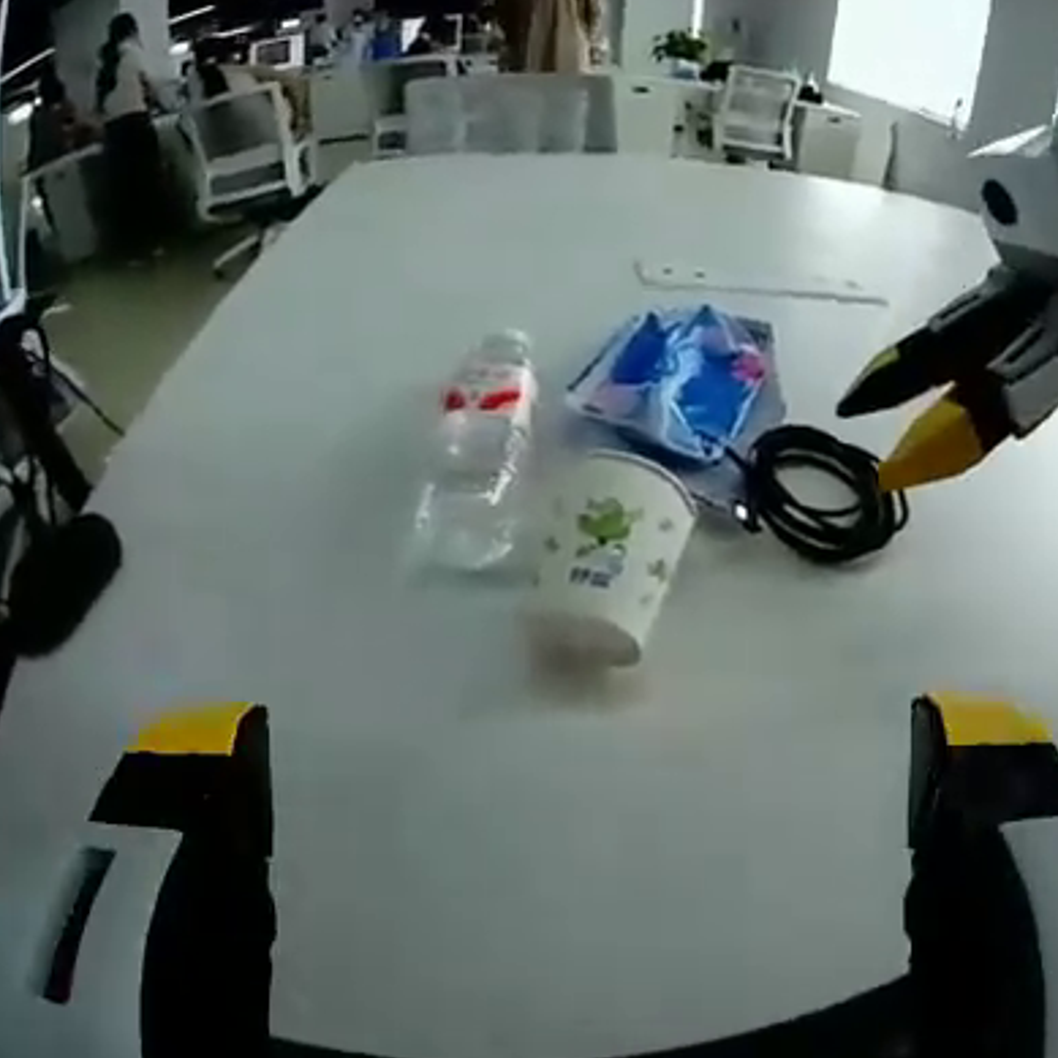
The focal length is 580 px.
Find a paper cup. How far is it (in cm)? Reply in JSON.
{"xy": [616, 553], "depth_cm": 23.3}
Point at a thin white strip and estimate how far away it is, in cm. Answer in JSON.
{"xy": [760, 284], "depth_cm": 57.9}
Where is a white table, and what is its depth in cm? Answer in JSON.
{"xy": [520, 844], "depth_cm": 18.8}
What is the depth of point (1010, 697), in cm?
23.4
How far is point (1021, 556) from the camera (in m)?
0.31
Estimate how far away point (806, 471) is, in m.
0.36
